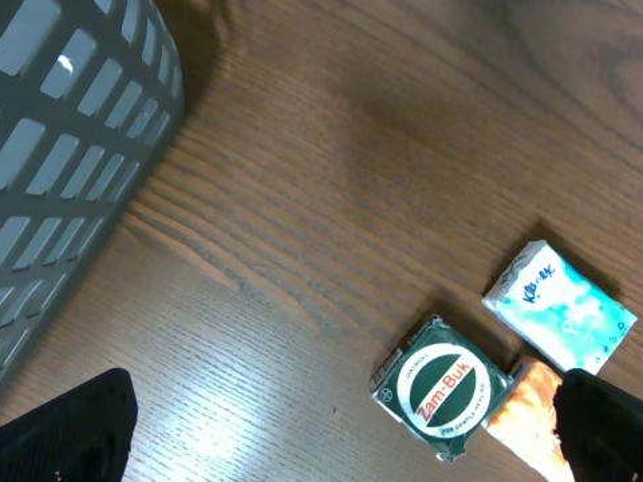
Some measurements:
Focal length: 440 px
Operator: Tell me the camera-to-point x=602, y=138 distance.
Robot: 284 millimetres
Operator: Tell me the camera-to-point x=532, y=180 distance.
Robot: 284 millimetres
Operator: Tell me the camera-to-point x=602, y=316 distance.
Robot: 251 millimetres
